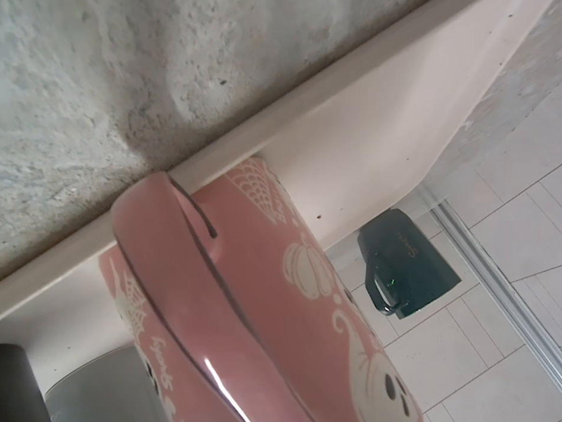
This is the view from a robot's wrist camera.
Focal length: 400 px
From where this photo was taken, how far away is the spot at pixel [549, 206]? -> It's roughly 65 cm from the lens.
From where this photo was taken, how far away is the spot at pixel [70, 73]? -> It's roughly 9 cm from the lens.
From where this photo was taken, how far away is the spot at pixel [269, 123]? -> It's roughly 14 cm from the lens.
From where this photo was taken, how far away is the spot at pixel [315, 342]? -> It's roughly 13 cm from the lens.
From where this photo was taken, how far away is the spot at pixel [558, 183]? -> It's roughly 62 cm from the lens.
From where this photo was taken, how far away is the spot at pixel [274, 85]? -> It's roughly 14 cm from the lens.
